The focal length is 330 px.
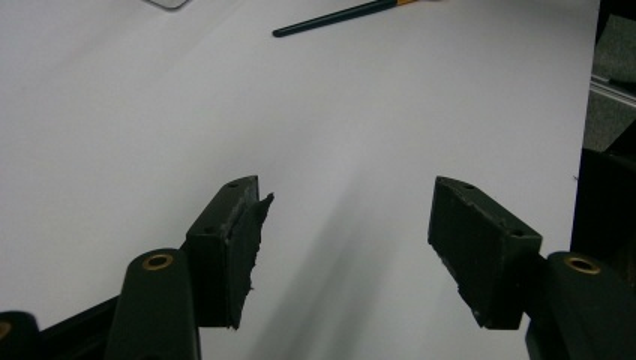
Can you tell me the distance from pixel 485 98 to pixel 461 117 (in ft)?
0.09

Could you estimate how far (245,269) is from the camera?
0.272 ft

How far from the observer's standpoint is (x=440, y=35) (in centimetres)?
25.7

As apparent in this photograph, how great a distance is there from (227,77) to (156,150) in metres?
0.07

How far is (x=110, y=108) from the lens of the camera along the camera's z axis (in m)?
0.20

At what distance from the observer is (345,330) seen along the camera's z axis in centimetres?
15.4

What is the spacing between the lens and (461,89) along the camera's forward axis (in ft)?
0.76

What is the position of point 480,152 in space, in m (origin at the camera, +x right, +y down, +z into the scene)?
(0.104, -0.018, 0.207)

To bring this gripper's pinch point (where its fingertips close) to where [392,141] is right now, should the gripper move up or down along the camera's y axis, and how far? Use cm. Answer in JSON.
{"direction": "up", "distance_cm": 3.2}

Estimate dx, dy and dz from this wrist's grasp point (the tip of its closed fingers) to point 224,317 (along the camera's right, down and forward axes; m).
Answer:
(-0.030, 0.022, -0.043)

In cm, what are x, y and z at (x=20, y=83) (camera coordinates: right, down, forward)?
(-19.4, -6.3, 21.0)

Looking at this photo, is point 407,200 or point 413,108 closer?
point 407,200

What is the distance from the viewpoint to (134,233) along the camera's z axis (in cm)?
16.9

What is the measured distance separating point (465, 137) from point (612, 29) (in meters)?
1.72

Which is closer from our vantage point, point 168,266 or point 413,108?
point 168,266

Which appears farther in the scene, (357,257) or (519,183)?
(519,183)

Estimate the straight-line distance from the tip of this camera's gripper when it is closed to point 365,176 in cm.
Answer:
8.3

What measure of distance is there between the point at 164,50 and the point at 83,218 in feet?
0.42

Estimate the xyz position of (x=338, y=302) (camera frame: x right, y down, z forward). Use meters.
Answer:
(0.010, 0.060, 0.159)

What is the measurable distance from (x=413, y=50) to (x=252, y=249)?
0.22m

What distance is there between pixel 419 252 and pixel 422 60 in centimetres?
14.7

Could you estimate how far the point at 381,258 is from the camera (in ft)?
0.56

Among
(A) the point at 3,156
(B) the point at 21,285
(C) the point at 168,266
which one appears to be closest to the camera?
(C) the point at 168,266

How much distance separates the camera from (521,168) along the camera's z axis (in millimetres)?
204

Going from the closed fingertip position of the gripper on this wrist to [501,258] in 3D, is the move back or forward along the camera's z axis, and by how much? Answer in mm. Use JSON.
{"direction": "back", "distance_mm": 43}

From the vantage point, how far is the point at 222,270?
69 mm

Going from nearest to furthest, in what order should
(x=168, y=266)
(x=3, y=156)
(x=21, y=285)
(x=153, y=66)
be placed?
(x=168, y=266), (x=21, y=285), (x=3, y=156), (x=153, y=66)
